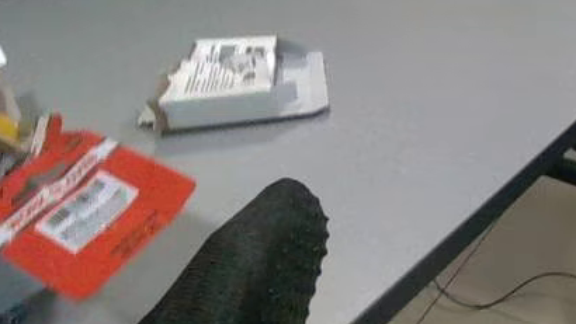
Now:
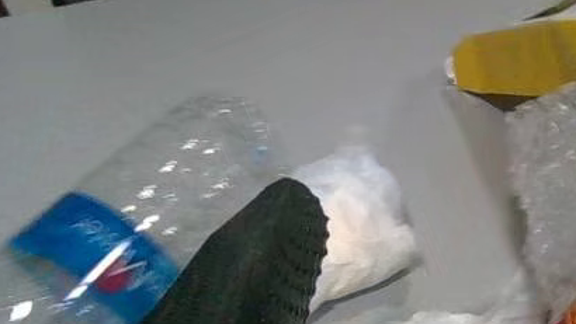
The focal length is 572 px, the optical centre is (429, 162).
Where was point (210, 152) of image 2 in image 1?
out of view
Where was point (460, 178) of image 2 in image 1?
out of view
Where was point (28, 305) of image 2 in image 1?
out of view
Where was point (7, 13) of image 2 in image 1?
out of view
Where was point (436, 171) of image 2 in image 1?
out of view
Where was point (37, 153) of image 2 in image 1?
out of view
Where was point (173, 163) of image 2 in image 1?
out of view
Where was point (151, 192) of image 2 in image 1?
out of view
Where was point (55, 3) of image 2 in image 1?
out of view
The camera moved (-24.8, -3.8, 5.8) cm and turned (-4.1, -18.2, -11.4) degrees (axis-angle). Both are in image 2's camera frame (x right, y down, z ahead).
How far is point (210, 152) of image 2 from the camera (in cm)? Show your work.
Same point in image 1: out of view, so can't triangulate
Estimated depth ≈ 22.0 cm
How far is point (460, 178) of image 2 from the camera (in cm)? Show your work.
Same point in image 1: out of view, so can't triangulate
Estimated depth ≈ 28.0 cm
